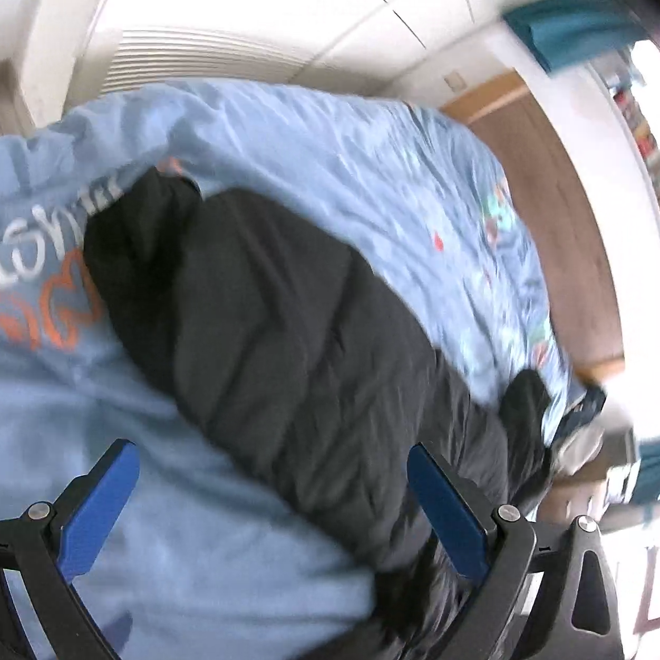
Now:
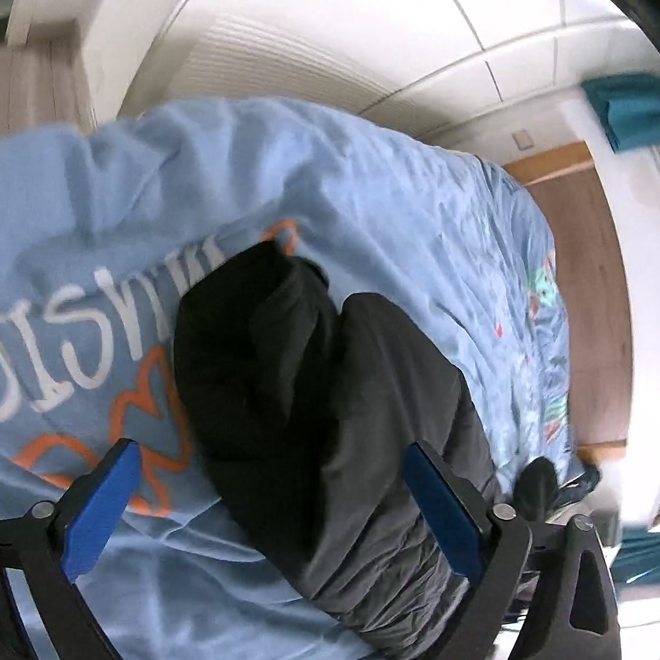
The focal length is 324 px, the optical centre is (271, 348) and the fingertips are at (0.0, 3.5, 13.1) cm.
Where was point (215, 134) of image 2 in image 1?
[108, 114]
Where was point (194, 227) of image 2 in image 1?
[97, 173]
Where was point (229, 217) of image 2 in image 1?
[122, 163]
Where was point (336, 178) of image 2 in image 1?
[210, 123]
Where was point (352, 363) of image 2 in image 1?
[199, 222]
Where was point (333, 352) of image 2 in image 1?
[186, 219]
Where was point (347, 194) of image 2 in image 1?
[223, 133]
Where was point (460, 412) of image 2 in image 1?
[352, 275]
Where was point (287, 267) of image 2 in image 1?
[152, 176]
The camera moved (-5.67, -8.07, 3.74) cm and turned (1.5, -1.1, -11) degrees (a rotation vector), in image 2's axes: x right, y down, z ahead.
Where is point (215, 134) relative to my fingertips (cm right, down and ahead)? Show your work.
Same point in image 1: (108, 114)
Lens distortion: too large to triangulate
Estimated depth ≈ 16.8 cm
Right of the camera ≈ -3.5 cm
Down from the camera ≈ -13.3 cm
From the fingertips = (right, down, depth) - fingertips = (-3.5, -13.3, 16.8) - (0.0, 3.5, 13.1) = (-3.5, -16.8, 3.7) cm
If I closed now, would that point be between the fingertips? no
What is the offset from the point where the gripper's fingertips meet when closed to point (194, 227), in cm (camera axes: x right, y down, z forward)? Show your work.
Same point in image 1: (97, 173)
Lens distortion: too large to triangulate
Estimated depth ≈ 15.3 cm
Right of the camera ≈ -3.9 cm
Down from the camera ≈ -6.1 cm
From the fingertips = (right, down, depth) - fingertips = (-3.9, -6.1, 15.3) - (0.0, 3.5, 13.1) = (-3.9, -9.6, 2.2) cm
If I closed now, would that point be between the fingertips? no
